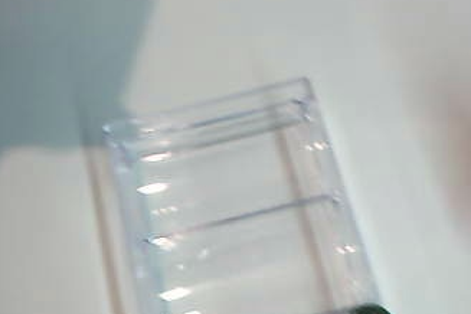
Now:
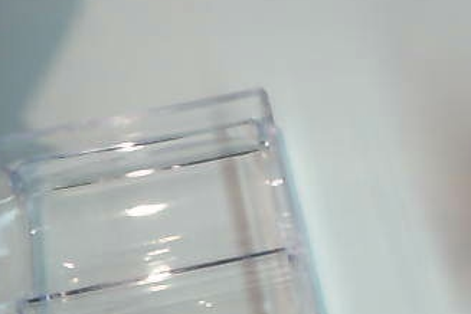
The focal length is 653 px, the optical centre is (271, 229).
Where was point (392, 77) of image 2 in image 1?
[400, 60]
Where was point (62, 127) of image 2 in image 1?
[150, 110]
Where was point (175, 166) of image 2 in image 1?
[238, 137]
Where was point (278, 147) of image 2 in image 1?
[320, 121]
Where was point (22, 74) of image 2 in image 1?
[113, 69]
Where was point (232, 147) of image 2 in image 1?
[281, 121]
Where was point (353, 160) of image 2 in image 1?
[374, 126]
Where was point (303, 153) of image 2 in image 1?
[335, 122]
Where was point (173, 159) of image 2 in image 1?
[237, 132]
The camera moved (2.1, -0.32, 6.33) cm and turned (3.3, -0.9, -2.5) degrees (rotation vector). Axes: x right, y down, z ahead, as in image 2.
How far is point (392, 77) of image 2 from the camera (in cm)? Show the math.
Same point in image 1: (400, 60)
Lens distortion: small
Corrected for the turn = (400, 60) rotated by (-3.3, 0.9, 2.5) degrees = (415, 105)
Disparity in y = 105 - 77 = 28 px
Pixels from centre = 105 - 229 = -124 px
Depth = (focal length * move down - pixels from centre * move ahead) / disparity = (653 * (-0.32) - (-124) * 6.33) / 28 = (-208.96 - (-784.92)) / 28 = 575.96 / 28 = 20.6 cm
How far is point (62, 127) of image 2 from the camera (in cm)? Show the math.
Same point in image 1: (150, 110)
Lens distortion: small
Corrected for the turn = (150, 110) rotated by (-3.3, 0.9, 2.5) degrees = (166, 144)
Disparity in x = 166 - 62 = 104 px
Pixels from centre = 166 - 271 = -105 px
Depth = (focal length * move right - pixels from centre * move ahead) / disparity = (653 * 2.1 - (-105) * 6.33) / 104 = (1371.3 - (-664.65)) / 104 = 2035.95 / 104 = 19.6 cm
